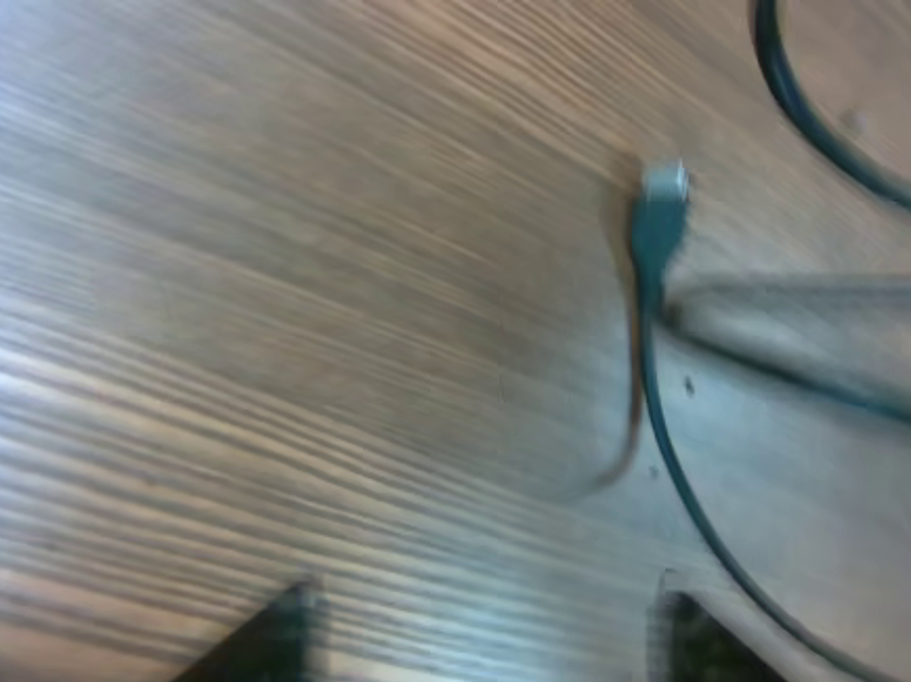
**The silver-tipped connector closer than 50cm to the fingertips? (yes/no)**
Yes

